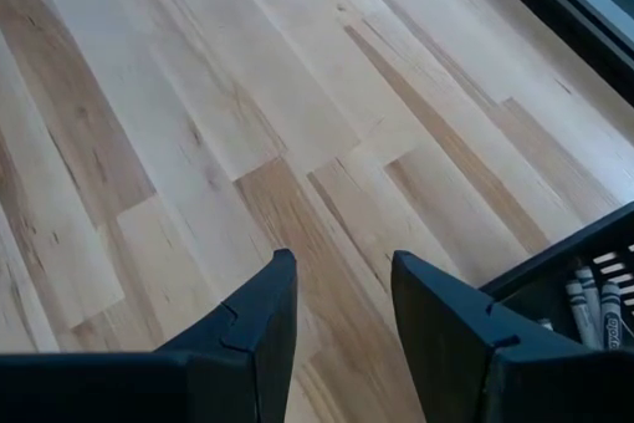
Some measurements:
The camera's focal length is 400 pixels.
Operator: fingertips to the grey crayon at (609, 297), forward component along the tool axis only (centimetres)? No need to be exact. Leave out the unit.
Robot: 10
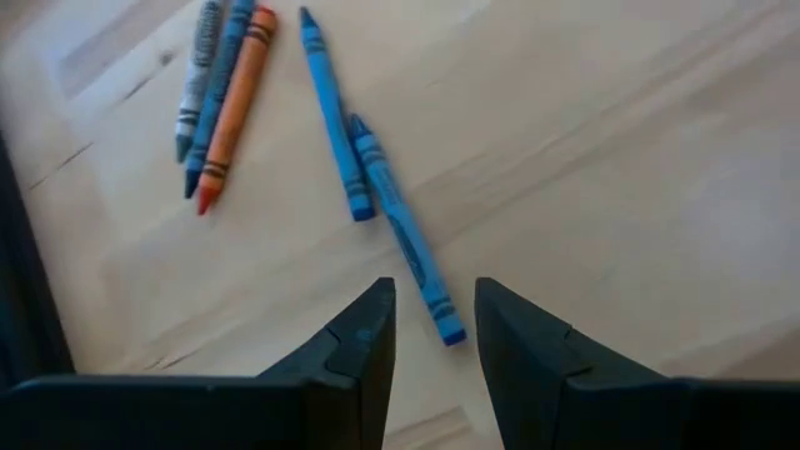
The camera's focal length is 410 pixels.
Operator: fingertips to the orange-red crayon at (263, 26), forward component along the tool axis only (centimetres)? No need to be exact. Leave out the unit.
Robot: 9
